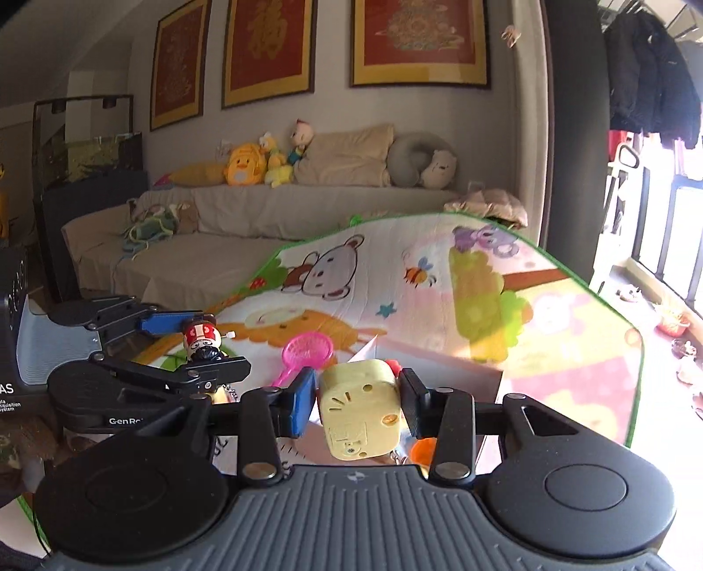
**Guess how far point [537, 259] is from the lens.**
~23.3 inches.

**Work out whether the mat at [396, 272] or point [436, 382] is the more distant one.**
The mat at [396, 272].

**Verify: the box at [440, 374] has smaller depth from the camera than the yellow toy at [360, 406].**
Nope.

**Does point [317, 47] lie farther from the camera than point [492, 332]?**
Yep.

**Check: point [227, 468] nearer than 20 inches to camera?**
Yep.

**depth from camera for point [587, 386]**
~15.2 inches.

